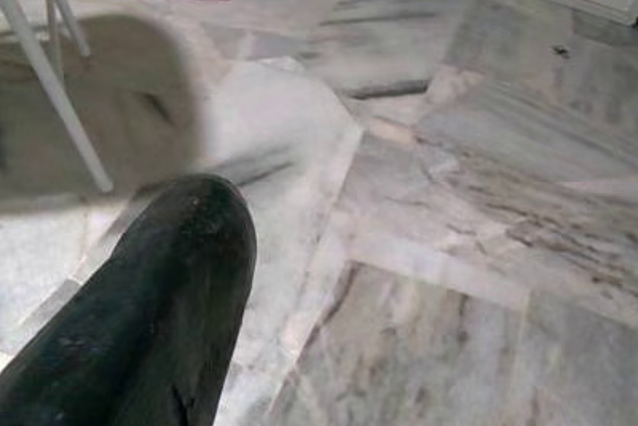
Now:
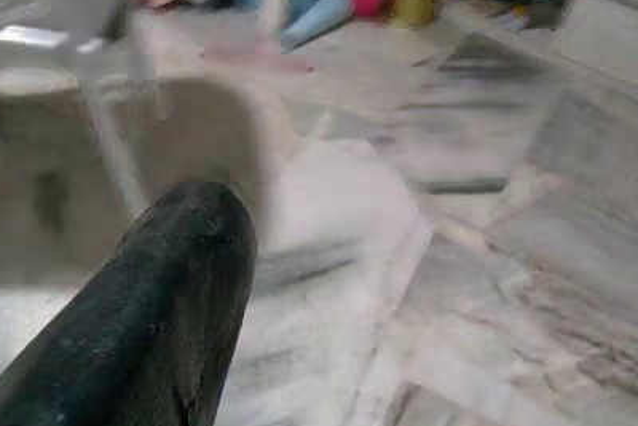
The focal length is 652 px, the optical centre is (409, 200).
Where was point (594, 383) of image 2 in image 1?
[522, 245]
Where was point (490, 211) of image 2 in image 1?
[416, 109]
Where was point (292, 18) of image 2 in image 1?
out of view
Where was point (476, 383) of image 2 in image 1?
[415, 255]
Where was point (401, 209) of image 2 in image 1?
[330, 115]
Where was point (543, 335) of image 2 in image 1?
[473, 210]
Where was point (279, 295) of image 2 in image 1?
hidden
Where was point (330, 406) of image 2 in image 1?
[283, 286]
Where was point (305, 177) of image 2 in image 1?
[235, 95]
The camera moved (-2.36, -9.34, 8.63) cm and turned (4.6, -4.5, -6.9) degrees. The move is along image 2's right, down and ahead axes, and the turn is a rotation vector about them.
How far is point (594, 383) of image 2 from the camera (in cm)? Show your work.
Same point in image 1: (522, 245)
Lens distortion: small
With the camera's turn undone = (522, 245) rotated by (-4.6, 4.5, 6.9) degrees = (567, 316)
Disparity in y = 316 - 383 = -67 px
Pixels from centre = 316 - 200 = 116 px
Depth = (focal length × move down - pixels from centre × move ahead) / disparity = (652 × (-9.34) - 116 × 8.63) / (-67) = (-6089.68 - 1001.08) / (-67) = -7090.76 / (-67) = 105.8 cm
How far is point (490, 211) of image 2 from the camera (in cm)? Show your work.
Same point in image 1: (416, 109)
Lens distortion: small
With the camera's turn undone = (416, 109) rotated by (-4.6, 4.5, 6.9) degrees = (475, 166)
Disparity in y = 166 - 211 = -45 px
Pixels from centre = 166 - 200 = -34 px
Depth = (focal length × move down - pixels from centre × move ahead) / disparity = (652 × (-9.34) - (-34) × 8.63) / (-45) = (-6089.68 - (-293.42)) / (-45) = -5796.26 / (-45) = 128.8 cm
